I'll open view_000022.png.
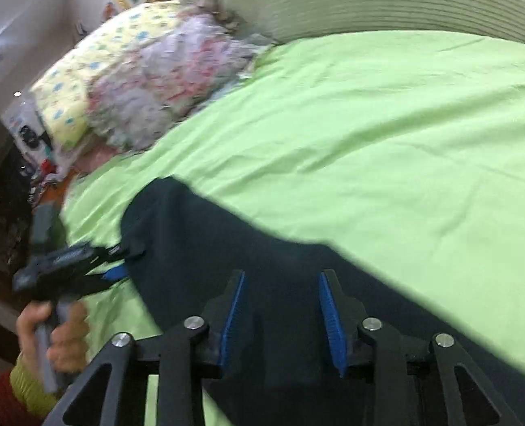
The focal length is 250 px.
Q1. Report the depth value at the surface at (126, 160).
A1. 51.2 cm

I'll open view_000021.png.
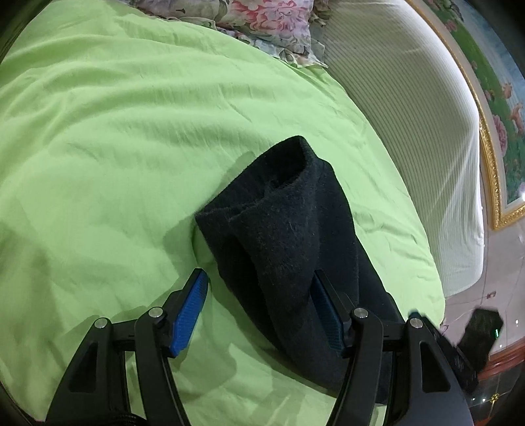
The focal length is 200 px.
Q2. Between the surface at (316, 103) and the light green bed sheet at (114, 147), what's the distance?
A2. 29.4 cm

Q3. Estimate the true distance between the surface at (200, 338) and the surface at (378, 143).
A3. 50.1 cm

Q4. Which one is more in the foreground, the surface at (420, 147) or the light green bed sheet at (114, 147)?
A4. the light green bed sheet at (114, 147)

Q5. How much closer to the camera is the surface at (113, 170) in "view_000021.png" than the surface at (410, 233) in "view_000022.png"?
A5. 5.5 cm

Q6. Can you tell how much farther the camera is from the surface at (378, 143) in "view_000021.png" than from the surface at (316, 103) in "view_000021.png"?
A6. 11.8 cm

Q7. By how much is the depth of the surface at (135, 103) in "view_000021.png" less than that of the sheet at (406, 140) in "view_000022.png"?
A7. 8.3 cm

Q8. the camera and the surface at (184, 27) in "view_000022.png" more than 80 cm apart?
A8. no

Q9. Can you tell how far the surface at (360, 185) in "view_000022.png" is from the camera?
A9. 19.4 cm

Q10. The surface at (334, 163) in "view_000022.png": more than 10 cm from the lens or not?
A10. yes

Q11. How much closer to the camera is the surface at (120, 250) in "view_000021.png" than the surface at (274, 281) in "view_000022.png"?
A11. 7.3 cm

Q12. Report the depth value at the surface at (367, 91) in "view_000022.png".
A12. 24.4 cm

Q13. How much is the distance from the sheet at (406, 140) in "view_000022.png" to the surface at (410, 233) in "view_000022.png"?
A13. 9.2 cm

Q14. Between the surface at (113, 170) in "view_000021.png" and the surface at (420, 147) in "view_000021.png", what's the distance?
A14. 61.2 cm

